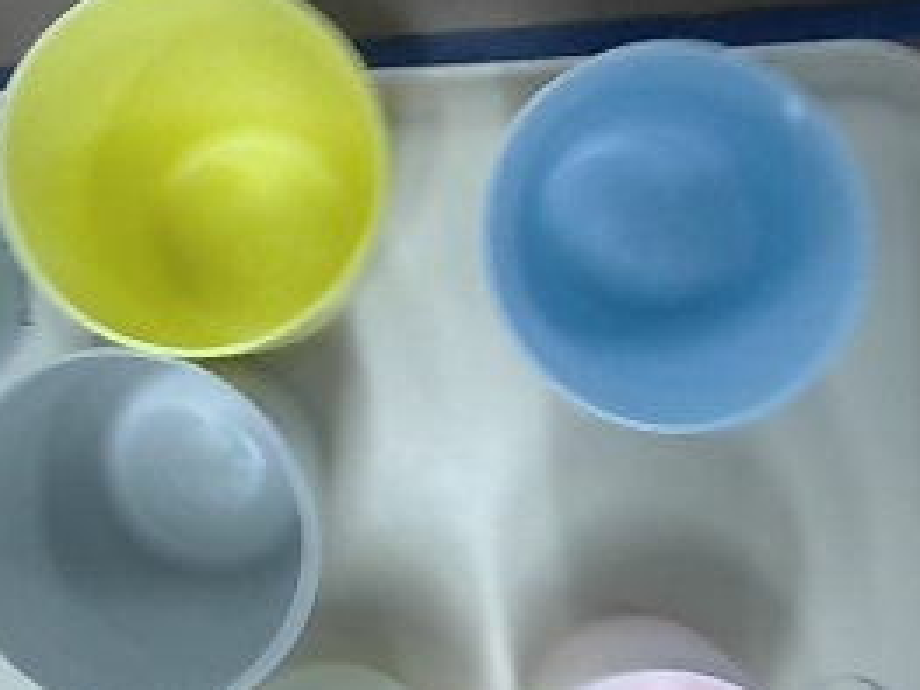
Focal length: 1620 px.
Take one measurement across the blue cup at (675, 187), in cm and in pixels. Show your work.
True span ~ 7.7 cm
Endpoints: (675, 43), (675, 432)
Span in the image = 432 - 43 = 389 px
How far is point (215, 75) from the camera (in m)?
0.358
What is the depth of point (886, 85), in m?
0.388
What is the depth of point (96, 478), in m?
0.389
